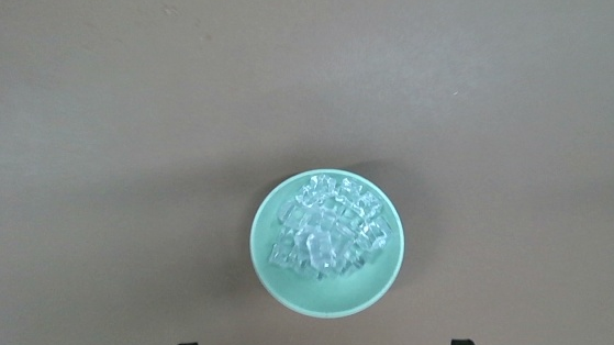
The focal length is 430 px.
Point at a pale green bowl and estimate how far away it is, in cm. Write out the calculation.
Location: (331, 297)
Edges: (250, 243), (403, 243)
Size in pixels = 403 - 250 = 153 px
Actual size: about 13.3 cm
Depth = focal length * actual size / size in pixels = 430 * 13.3 / 153 = 37.4 cm
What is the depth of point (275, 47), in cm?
38.9
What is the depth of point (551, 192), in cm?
41.6
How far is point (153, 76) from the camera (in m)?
0.392
